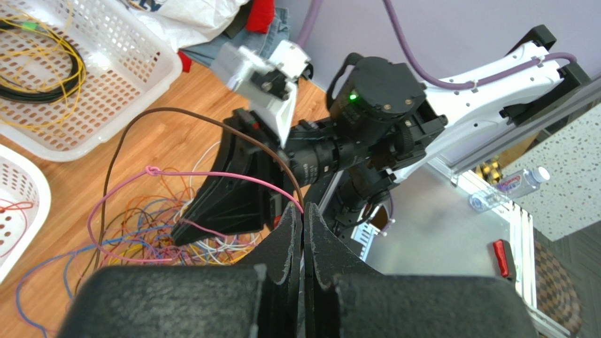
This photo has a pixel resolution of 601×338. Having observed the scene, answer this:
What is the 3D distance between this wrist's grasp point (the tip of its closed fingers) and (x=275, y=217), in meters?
0.12

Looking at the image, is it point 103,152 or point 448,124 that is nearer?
point 448,124

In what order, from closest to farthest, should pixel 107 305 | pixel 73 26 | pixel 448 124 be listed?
1. pixel 107 305
2. pixel 448 124
3. pixel 73 26

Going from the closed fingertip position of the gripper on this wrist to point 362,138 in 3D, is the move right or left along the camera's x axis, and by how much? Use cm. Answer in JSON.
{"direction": "right", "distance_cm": 5.2}

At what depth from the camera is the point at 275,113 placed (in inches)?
8.86

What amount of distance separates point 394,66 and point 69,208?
47.9 centimetres

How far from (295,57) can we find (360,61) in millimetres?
64

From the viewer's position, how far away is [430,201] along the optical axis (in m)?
0.76

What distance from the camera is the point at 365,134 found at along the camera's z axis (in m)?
0.26

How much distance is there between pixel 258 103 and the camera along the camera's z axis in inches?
8.53

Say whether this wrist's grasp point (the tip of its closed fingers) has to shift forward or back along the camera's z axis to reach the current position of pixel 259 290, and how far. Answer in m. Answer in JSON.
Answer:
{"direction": "back", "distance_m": 0.114}

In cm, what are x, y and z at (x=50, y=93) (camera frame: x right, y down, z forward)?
(-39.6, -12.3, 47.0)

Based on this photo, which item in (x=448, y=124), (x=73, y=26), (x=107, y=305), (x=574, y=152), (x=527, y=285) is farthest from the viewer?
(x=574, y=152)

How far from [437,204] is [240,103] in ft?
1.75

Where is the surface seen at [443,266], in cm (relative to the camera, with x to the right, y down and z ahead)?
(30.8, 21.1, 67.4)

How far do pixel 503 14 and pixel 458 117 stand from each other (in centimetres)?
37.5

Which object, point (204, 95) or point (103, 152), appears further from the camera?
point (204, 95)

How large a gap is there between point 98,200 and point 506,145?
0.84 m

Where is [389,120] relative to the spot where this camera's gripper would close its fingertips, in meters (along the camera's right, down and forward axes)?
(0.067, -0.060, 0.092)

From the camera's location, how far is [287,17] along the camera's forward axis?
0.73 metres

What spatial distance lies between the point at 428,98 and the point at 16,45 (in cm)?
62.2

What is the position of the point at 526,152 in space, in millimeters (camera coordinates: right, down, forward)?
(1471, -130, 2005)

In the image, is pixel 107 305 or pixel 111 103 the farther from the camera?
pixel 111 103

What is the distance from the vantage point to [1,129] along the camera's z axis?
356mm

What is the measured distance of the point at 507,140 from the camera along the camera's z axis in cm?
71.0

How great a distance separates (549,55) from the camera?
0.36 metres

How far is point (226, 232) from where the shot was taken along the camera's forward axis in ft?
0.91
